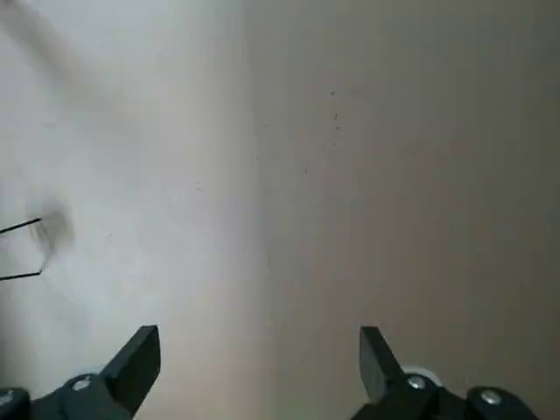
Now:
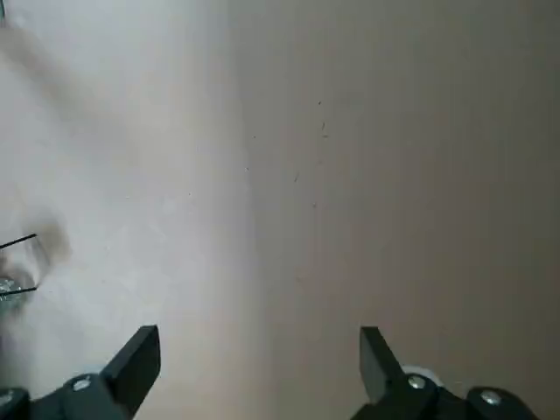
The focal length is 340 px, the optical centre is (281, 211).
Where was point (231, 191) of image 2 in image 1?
[239, 182]
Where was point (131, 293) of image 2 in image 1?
[135, 281]
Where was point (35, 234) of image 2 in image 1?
[39, 219]
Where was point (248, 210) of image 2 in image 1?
[256, 202]
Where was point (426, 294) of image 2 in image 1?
[431, 292]
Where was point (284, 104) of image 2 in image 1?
[296, 96]
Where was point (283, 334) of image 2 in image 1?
[286, 327]
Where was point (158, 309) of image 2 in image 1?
[162, 298]
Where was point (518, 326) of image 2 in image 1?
[521, 327]
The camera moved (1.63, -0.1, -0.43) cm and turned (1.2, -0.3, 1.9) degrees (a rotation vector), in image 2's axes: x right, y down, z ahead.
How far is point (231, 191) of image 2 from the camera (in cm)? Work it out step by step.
Match in image 1: (239, 182)
Lens distortion: small
Corrected for the turn = (239, 182) rotated by (-1.2, 0.3, -1.9) degrees = (240, 191)
Shift in x = 240 - 231 = 9 px, too small to triangulate
Depth by eye ≈ 59.4 cm
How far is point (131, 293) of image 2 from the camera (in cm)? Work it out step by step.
Match in image 1: (135, 281)
Lens distortion: small
Corrected for the turn = (135, 281) rotated by (-1.2, 0.3, -1.9) degrees = (139, 293)
Shift in x = 139 - 131 = 8 px, too small to triangulate
Depth by eye ≈ 63.9 cm
